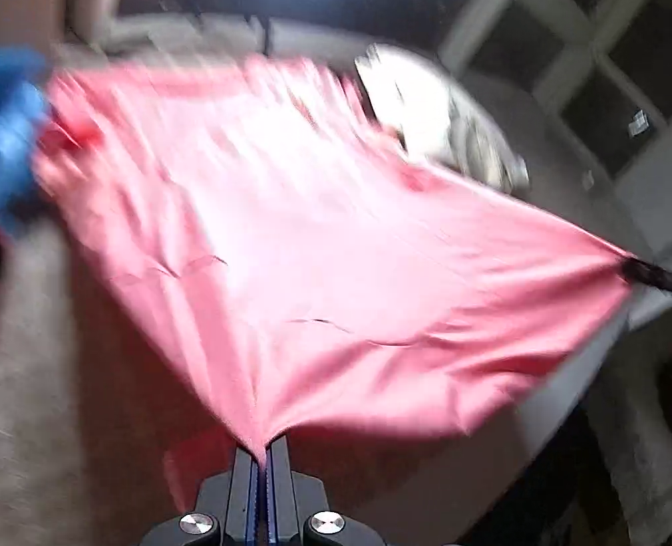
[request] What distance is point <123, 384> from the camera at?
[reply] 26.7 centimeters
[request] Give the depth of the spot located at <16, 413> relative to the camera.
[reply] 21.0 centimeters
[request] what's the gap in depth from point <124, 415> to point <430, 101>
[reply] 34.9 centimeters
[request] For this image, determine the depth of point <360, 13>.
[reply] 77.8 centimeters
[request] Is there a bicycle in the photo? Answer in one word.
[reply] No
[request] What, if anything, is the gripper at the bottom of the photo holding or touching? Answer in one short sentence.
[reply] It is holding the edge of a pink piece of fabric.
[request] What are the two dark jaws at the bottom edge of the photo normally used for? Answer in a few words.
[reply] Gripping and holding things
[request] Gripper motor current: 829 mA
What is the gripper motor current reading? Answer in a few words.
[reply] 829 mA
